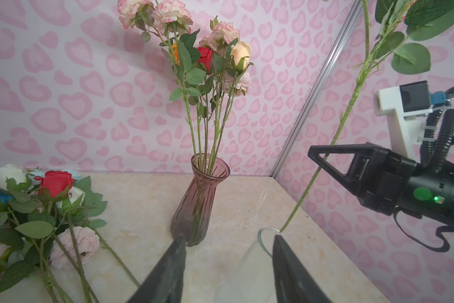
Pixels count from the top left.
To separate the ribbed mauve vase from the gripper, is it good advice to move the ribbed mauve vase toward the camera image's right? no
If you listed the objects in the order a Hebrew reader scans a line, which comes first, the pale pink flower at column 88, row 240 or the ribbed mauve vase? the ribbed mauve vase
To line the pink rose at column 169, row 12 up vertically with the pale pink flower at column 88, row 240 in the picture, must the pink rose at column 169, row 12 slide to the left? yes
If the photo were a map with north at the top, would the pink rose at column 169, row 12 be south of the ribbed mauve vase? no
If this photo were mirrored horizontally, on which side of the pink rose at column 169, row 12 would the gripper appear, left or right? left
